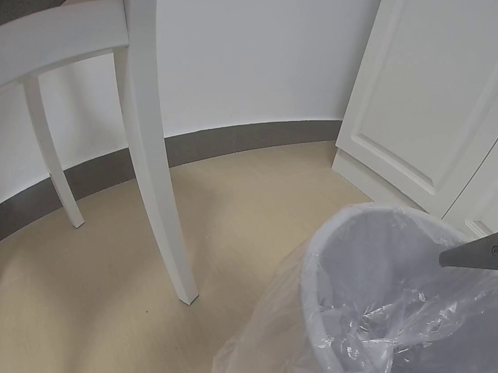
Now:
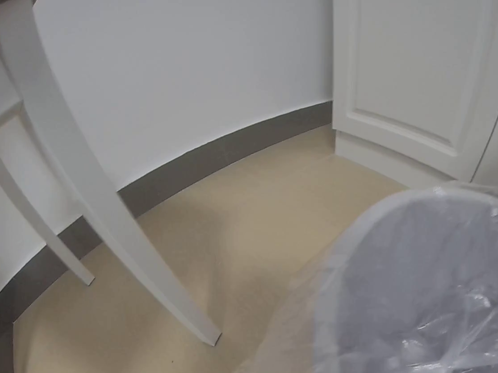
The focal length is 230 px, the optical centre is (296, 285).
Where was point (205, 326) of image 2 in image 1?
[189, 285]
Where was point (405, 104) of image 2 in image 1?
[402, 141]
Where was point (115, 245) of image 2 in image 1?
[146, 185]
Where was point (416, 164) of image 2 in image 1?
[399, 194]
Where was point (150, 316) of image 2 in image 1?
[133, 268]
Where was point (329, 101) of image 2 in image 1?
[339, 120]
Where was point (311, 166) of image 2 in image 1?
[307, 173]
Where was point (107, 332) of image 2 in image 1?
[87, 274]
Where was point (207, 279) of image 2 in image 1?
[193, 247]
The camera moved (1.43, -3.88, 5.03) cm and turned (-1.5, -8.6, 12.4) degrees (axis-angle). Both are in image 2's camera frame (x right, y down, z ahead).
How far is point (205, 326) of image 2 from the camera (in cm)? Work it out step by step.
Same point in image 1: (189, 285)
Lens distortion: too large to triangulate
Depth by eye ~ 30.3 cm
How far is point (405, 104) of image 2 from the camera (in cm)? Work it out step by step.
Same point in image 1: (402, 141)
Lens distortion: too large to triangulate
Depth by eye ~ 39.5 cm
